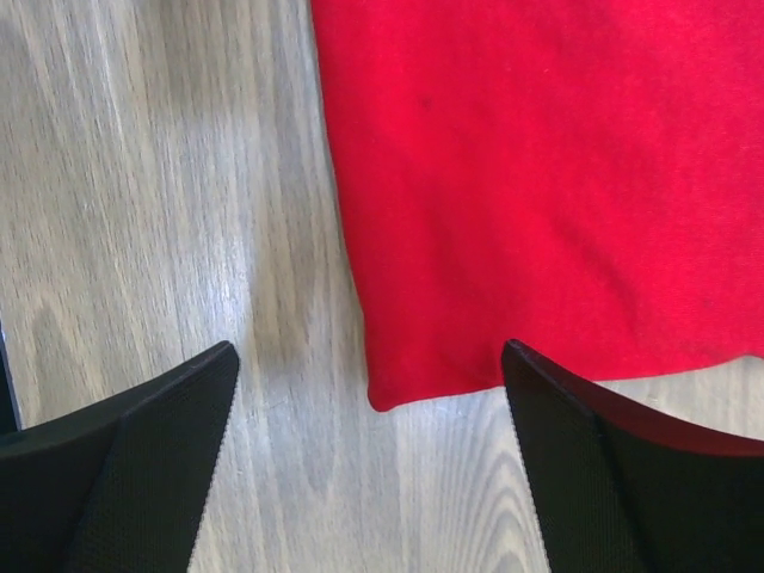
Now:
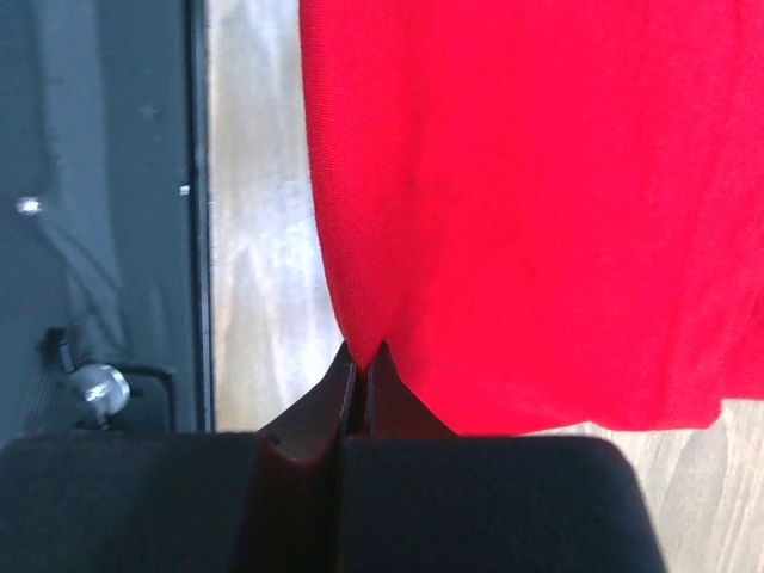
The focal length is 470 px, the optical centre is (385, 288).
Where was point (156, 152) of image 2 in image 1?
out of view
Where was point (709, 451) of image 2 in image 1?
hidden
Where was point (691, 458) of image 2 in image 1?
hidden
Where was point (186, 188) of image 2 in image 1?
out of view
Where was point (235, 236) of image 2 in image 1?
[30, 289]
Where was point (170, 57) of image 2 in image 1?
out of view
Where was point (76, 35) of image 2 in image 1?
out of view
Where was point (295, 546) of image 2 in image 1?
on the gripper
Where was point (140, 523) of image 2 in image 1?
on the gripper
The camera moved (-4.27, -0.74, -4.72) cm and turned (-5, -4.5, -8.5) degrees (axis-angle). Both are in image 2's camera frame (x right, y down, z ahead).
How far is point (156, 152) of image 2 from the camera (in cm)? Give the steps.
In image 1: out of view, so can't triangulate
Depth ≈ 21.6 cm
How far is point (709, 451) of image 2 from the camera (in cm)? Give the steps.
In image 1: hidden, so can't triangulate
Depth ≈ 23.9 cm
